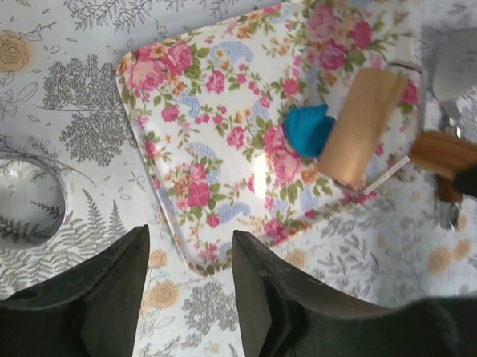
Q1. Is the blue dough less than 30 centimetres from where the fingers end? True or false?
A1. true

